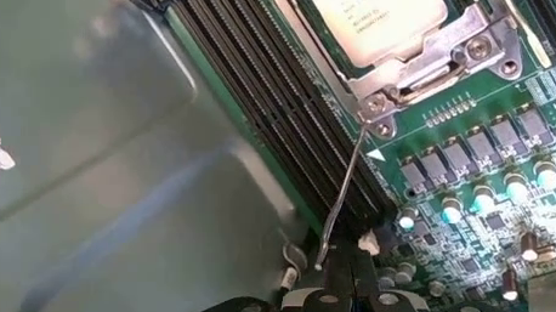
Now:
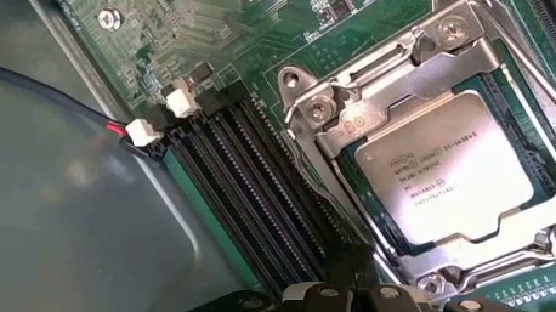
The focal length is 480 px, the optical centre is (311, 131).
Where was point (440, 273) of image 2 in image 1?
[381, 93]
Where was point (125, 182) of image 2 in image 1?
[136, 34]
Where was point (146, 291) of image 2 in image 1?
[150, 106]
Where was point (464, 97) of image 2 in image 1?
out of view
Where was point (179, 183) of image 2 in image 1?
[178, 36]
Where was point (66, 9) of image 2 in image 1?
out of view
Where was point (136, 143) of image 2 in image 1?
out of view
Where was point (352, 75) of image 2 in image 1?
out of view
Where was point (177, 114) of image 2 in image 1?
out of view
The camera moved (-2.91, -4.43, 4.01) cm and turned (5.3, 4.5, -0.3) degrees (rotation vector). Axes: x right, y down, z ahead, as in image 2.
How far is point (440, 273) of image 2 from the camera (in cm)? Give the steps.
Match in image 1: (381, 93)
Lens distortion: small
With the camera's turn undone = (381, 93) rotated by (-5.3, -4.5, 0.3) degrees = (343, 138)
Shift in y = 138 - 273 = -135 px
Pixels from centre = 138 - 131 = 7 px
Depth = (focal length * move down - pixels from centre * move ahead) / shift = (480 * (-4.43) - 7 * 4.01) / (-135) = (-2126.4 - 28.07) / (-135) = -2154.47 / (-135) = 16.0 cm
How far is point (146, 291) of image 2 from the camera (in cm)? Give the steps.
Match in image 1: (150, 106)
Lens distortion: small
With the camera's turn undone = (150, 106) rotated by (-5.3, -4.5, 0.3) degrees = (107, 149)
Shift in y = 149 - 291 = -142 px
Pixels from centre = 149 - 131 = 18 px
Depth = (focal length * move down - pixels from centre * move ahead) / shift = (480 * (-4.43) - 18 * 4.01) / (-142) = (-2126.4 - 72.18) / (-142) = -2198.58 / (-142) = 15.5 cm
